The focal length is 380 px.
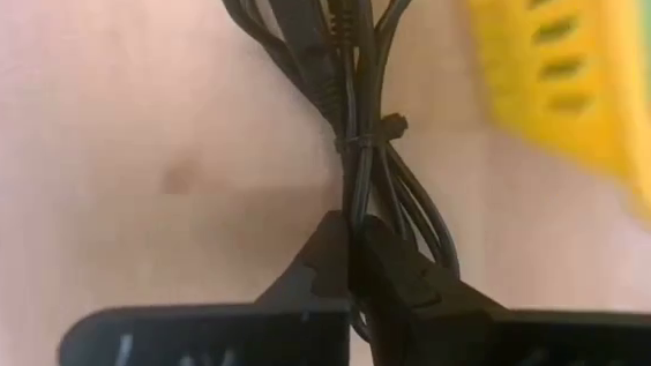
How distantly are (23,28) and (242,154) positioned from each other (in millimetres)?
55

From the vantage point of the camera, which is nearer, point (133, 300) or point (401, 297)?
point (401, 297)

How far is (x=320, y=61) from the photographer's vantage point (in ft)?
0.279

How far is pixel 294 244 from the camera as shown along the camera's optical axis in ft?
0.326

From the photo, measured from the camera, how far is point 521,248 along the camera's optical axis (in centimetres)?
11.1

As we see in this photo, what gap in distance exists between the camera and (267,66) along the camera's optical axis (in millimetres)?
91

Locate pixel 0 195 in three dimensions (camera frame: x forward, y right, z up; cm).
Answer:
(8.6, -7.6, -0.3)

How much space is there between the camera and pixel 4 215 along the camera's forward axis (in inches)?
3.40

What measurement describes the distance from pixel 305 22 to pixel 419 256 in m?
0.057

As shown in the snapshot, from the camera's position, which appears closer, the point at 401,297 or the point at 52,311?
the point at 401,297

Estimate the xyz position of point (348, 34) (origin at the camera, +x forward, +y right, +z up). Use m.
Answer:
(0.087, 0.005, 0.035)

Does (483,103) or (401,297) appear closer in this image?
(401,297)

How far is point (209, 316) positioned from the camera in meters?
0.035

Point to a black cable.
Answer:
(346,88)

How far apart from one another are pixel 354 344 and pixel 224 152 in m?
0.055

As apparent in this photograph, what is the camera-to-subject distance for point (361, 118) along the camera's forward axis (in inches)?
3.55

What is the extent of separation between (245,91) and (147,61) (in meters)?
0.023

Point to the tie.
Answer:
(394, 122)

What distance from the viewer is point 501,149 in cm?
10.5
